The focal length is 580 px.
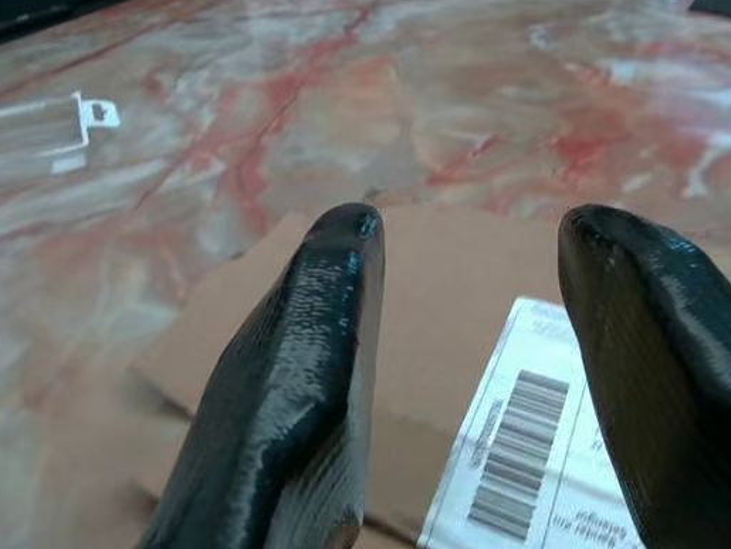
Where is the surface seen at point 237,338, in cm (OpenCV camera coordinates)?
(-1.5, 0.7, 6.6)

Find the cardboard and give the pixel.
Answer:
(430, 270)

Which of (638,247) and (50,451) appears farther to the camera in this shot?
(50,451)

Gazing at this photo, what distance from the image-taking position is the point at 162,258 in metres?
0.274

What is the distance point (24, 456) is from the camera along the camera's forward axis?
0.194 m

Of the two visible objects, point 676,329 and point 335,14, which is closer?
point 676,329

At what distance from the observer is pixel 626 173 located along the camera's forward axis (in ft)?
0.962

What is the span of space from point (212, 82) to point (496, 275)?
32.4 cm

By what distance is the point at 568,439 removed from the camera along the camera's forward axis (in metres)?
0.162

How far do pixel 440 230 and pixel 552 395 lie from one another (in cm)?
10.1

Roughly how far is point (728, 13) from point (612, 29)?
0.103 meters

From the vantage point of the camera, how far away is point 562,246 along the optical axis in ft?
0.316

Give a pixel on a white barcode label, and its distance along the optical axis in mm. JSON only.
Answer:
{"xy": [558, 440], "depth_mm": 162}

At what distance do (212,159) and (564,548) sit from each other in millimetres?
286

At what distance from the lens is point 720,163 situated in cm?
29.4

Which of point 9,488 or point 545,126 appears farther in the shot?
point 545,126

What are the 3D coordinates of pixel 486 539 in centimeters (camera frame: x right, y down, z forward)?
(3.0, 6.6, 14.4)

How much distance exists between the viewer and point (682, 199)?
273mm

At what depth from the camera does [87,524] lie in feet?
0.567
